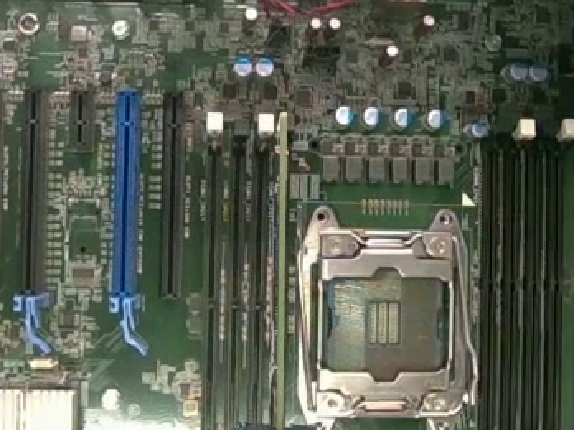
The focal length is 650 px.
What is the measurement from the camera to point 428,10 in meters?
0.30

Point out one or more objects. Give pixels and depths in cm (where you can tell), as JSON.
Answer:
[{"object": "ram", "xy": [282, 262]}, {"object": "socket", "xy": [388, 313], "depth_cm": 29.7}]

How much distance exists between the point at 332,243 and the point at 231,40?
0.10 metres

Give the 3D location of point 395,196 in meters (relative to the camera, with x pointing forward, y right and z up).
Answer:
(0.300, 0.049, 0.008)

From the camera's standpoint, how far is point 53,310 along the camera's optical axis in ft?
0.93

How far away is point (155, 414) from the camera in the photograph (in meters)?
0.29

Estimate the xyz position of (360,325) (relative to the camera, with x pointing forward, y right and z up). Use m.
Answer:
(0.295, 0.033, -0.050)

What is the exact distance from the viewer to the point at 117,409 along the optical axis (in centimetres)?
28.7

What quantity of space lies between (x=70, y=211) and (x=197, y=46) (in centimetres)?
9.4

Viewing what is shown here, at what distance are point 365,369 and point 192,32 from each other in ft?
0.56

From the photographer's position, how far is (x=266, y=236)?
0.962ft

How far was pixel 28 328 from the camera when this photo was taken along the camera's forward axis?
0.27 m

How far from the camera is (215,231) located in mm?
291

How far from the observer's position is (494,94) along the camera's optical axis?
1.003 feet

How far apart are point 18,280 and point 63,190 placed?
45 mm
